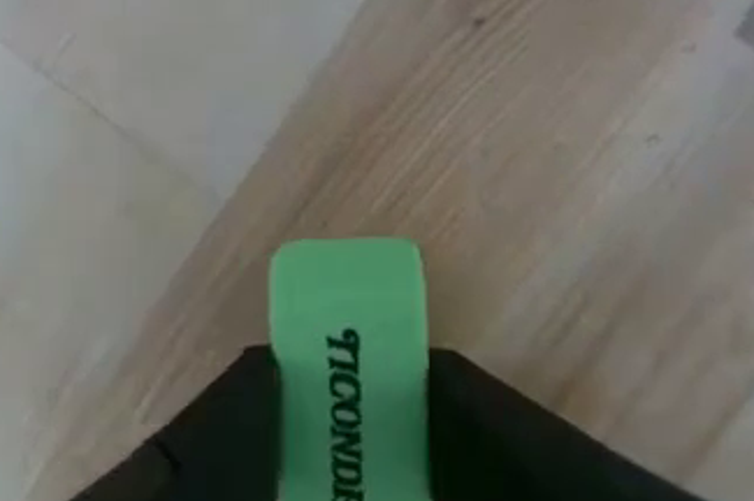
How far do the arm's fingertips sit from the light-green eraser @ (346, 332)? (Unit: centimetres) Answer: 1.8
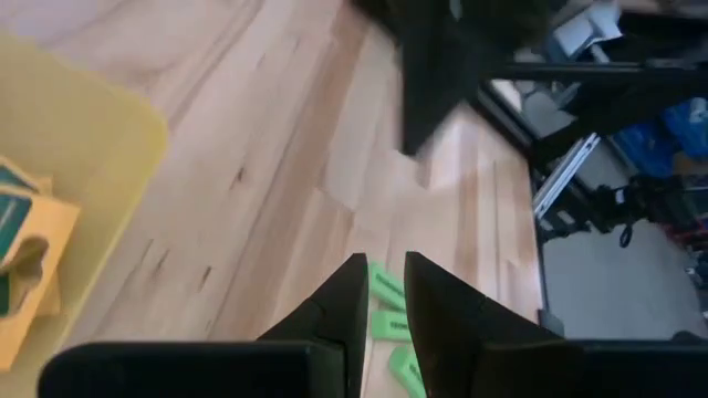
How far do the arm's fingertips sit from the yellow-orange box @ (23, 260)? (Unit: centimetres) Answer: 15.3
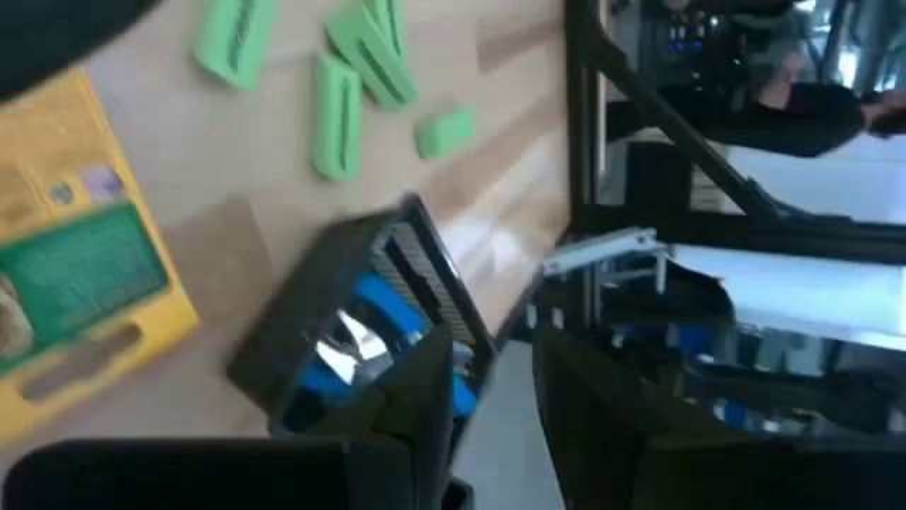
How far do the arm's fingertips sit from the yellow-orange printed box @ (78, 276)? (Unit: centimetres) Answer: 13.0
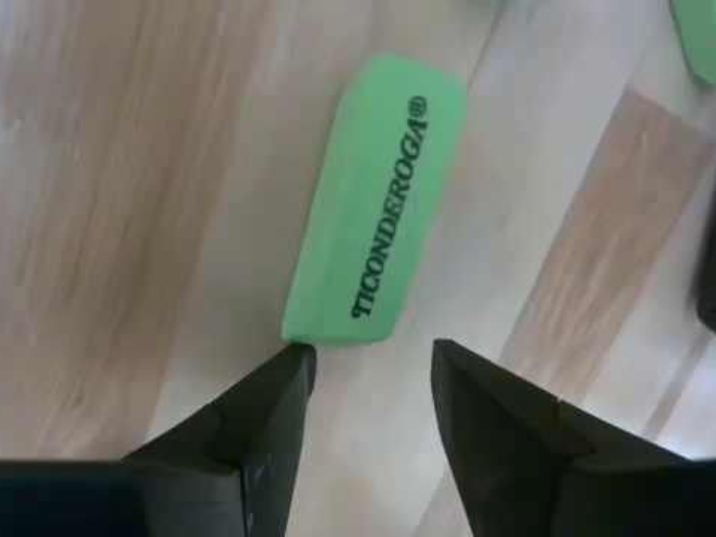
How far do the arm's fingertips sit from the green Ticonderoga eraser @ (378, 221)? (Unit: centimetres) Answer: 3.3
